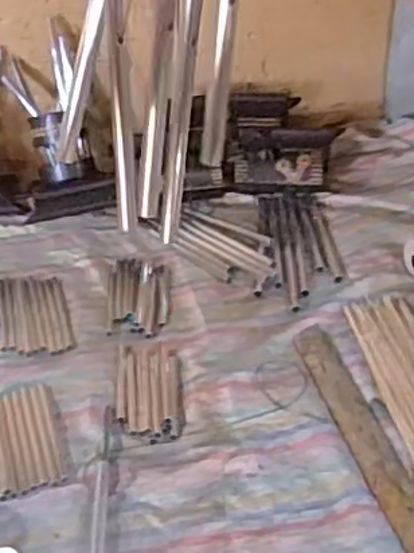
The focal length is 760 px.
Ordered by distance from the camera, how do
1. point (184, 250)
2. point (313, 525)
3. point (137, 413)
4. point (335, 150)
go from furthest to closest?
point (335, 150)
point (184, 250)
point (137, 413)
point (313, 525)

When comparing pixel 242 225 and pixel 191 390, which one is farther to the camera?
pixel 242 225

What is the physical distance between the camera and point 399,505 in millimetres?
664

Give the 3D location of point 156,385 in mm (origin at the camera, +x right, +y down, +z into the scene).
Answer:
(-53, 112, 785)

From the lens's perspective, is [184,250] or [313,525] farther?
[184,250]

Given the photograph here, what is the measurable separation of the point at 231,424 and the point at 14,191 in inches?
20.02

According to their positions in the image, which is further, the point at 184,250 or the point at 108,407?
the point at 184,250

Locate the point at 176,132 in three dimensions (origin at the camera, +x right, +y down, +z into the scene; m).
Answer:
(-0.015, -0.069, 0.361)

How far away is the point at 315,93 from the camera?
1.137 meters

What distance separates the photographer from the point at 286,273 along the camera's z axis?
3.017 feet

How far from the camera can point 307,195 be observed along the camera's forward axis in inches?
41.82

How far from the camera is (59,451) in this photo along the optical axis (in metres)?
0.721

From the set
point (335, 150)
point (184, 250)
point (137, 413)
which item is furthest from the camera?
point (335, 150)

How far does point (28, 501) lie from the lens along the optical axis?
67.7 cm

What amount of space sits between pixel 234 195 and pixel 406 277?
0.958 feet

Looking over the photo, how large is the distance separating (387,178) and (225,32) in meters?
0.796

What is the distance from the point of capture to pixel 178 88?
0.351 m

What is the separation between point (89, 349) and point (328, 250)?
0.327 m

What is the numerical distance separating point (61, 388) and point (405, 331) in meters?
0.374

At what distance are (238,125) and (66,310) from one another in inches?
15.10

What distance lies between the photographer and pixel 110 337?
33.35 inches

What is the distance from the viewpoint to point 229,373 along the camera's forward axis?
79.7cm

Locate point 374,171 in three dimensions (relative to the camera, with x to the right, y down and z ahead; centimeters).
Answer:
(24.1, -15.2, 110.5)
